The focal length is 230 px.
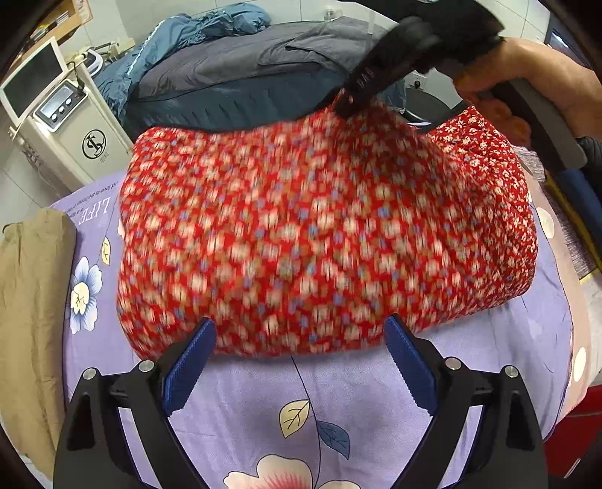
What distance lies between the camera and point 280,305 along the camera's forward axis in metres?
0.164

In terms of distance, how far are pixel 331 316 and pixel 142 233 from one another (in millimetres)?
176

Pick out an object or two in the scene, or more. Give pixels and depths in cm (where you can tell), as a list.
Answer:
- tan garment (30, 309)
- lilac flowered bedsheet (263, 395): 22.1 cm
- screen (58, 99)
- large red floral garment (320, 233)

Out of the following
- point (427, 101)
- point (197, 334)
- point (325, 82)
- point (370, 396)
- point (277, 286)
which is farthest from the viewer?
point (427, 101)

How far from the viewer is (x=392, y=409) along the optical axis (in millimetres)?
201

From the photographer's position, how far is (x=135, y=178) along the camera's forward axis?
0.620 feet

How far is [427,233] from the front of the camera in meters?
0.169

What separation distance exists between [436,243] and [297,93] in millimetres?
734

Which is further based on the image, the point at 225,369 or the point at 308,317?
the point at 225,369

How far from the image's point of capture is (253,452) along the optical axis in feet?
0.627

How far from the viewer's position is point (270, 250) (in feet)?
0.544

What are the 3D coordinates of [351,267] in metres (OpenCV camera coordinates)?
(0.036, 0.008, 0.164)

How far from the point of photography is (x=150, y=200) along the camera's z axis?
0.607 ft

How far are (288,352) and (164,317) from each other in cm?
10.6

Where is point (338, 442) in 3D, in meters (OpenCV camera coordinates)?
(0.041, 0.205, 0.190)

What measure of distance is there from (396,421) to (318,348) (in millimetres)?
144

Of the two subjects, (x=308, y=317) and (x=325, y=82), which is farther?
(x=325, y=82)

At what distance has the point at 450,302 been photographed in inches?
6.73
